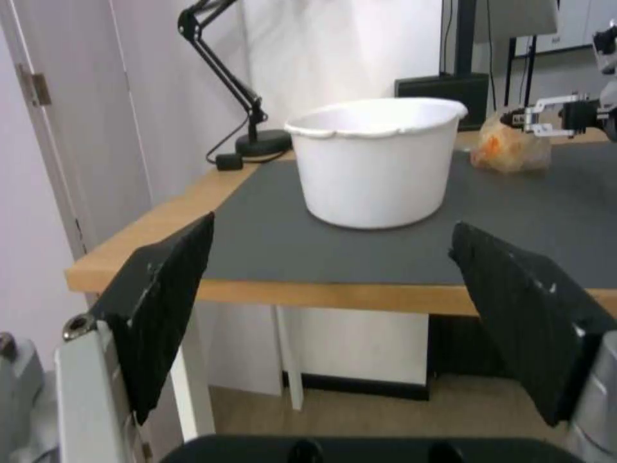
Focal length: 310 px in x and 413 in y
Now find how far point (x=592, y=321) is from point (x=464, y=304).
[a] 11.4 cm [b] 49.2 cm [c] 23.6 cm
[c] 23.6 cm
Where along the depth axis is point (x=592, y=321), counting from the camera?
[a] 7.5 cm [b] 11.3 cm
[a] 7.5 cm
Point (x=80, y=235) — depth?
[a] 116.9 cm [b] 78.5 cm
[b] 78.5 cm
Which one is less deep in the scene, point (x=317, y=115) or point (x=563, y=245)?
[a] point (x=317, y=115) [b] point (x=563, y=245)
[b] point (x=563, y=245)
